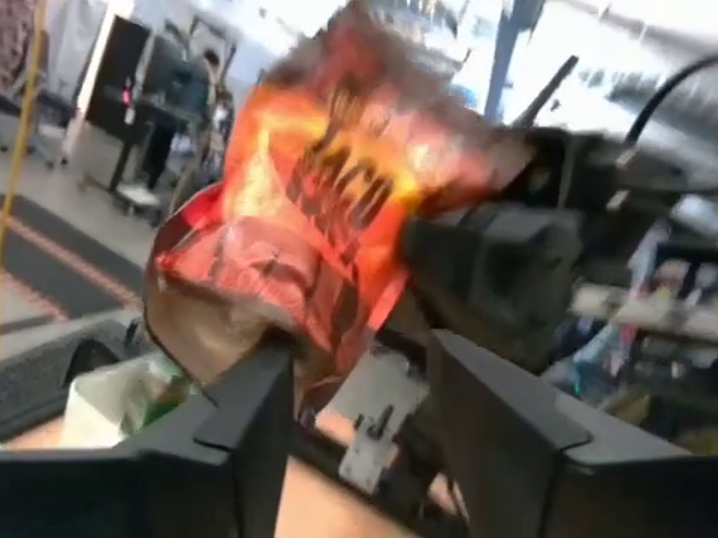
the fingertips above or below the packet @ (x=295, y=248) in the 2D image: below
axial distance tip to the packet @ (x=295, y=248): 0.6 inches
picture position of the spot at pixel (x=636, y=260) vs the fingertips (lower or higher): higher
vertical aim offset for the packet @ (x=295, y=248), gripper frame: 0.8 inches up
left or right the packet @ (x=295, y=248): left
